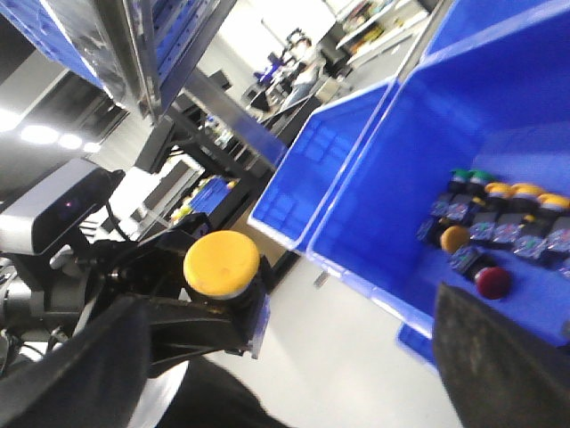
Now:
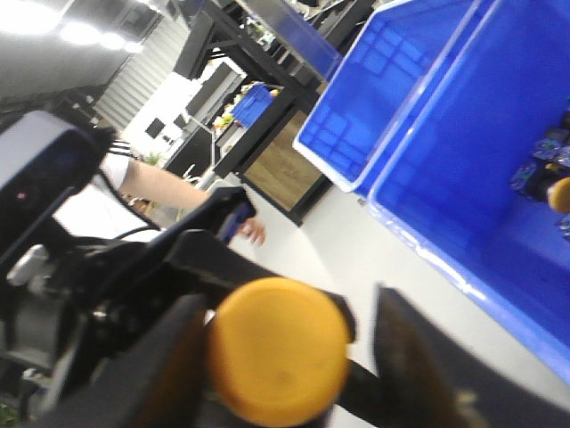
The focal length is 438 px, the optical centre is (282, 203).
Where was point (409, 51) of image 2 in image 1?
[342, 144]
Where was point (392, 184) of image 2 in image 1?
[325, 238]
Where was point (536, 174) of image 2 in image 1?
[433, 226]
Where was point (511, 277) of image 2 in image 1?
[423, 309]
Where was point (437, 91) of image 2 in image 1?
[354, 166]
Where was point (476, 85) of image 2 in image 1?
[382, 162]
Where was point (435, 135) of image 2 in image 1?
[355, 199]
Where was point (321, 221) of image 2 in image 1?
[278, 307]
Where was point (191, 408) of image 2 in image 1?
on the gripper
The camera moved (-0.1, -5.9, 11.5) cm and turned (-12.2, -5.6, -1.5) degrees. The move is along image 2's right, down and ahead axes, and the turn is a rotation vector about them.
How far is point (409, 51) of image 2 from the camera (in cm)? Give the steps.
Same point in image 1: (342, 144)
Lens distortion: small
With the camera's turn undone = (342, 144) rotated by (12.2, 5.6, 1.5) degrees = (394, 45)
Shift in x = 394 - 409 = -15 px
Pixels from centre = 394 - 282 = 112 px
Depth = (focal length · move right - pixels from centre · move ahead) / shift = (438 · (-0.1) - 112 · 11.5) / (-15) = (-43.8 - 1288) / (-15) = -1331.8 / (-15) = 88.8 cm
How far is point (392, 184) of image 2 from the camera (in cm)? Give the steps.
Same point in image 1: (325, 238)
Lens distortion: small
With the camera's turn undone = (325, 238) rotated by (12.2, 5.6, 1.5) degrees = (370, 146)
Shift in y = 146 - 184 = -38 px
Pixels from centre = 146 - 203 = -57 px
Depth = (focal length · move down - pixels from centre · move ahead) / shift = (438 · (-5.9) - (-57) · 11.5) / (-38) = (-2584.2 - (-655.5)) / (-38) = -1928.7 / (-38) = 50.8 cm
